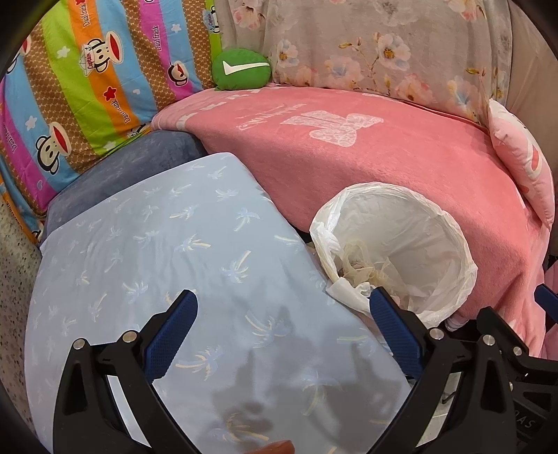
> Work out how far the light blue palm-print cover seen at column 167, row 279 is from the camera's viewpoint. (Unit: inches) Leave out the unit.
10.3
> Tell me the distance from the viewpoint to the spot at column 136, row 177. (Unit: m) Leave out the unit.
0.598
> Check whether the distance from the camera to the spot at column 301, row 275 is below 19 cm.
no
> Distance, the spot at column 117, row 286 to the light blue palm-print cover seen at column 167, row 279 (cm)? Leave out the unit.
10.3
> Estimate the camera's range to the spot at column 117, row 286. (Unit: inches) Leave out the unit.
10.0
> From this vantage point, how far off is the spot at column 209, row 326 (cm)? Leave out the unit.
21.7
